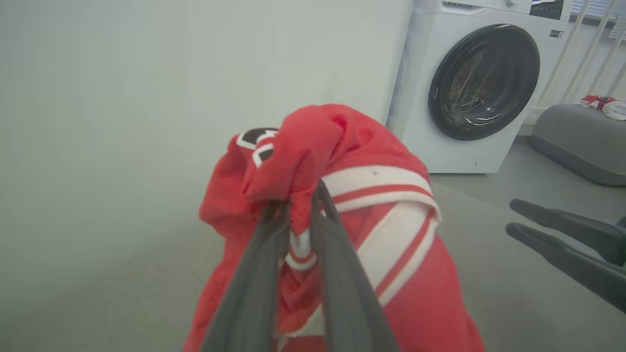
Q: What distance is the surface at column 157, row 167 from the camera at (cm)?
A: 43.2 centimetres
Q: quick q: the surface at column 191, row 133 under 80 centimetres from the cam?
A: yep
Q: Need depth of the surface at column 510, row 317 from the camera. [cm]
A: 27.5 centimetres
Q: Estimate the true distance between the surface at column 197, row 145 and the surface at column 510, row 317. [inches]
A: 21.7 inches
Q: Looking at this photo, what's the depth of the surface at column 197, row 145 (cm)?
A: 47.0 centimetres
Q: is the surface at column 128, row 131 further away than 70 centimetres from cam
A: nope
